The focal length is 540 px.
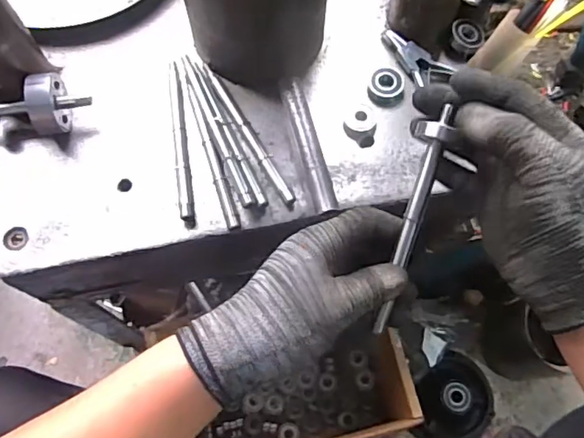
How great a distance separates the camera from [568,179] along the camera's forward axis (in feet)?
0.95

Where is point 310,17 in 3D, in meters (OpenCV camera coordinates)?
(0.017, -0.181, 0.488)

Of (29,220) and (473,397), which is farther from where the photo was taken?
(473,397)

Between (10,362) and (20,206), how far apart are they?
51.8cm

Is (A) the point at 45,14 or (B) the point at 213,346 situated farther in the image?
(A) the point at 45,14

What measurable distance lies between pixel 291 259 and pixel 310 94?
0.768 ft

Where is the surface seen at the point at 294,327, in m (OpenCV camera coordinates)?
(0.002, 0.066, 0.328)

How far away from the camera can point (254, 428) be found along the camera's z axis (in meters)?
0.81

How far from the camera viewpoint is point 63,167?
1.663ft

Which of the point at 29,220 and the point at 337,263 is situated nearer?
the point at 337,263

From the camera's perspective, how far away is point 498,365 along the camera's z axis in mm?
858

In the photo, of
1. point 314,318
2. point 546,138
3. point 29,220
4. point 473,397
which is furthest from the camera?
point 473,397

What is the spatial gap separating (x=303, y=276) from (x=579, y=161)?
0.17 metres

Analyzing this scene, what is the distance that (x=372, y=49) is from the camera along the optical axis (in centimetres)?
54.7

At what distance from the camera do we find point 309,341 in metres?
0.33

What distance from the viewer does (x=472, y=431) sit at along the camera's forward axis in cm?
81.7

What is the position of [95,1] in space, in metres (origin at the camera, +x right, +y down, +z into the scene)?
(-0.193, -0.214, 0.533)

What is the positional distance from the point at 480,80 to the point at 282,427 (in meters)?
0.62

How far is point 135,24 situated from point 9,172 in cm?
19.2

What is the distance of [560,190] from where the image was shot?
28.8cm

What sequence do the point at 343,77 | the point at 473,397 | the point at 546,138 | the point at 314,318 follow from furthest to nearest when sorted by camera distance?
the point at 473,397 → the point at 343,77 → the point at 314,318 → the point at 546,138

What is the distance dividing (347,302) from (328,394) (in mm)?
527

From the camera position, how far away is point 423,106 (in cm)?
36.6
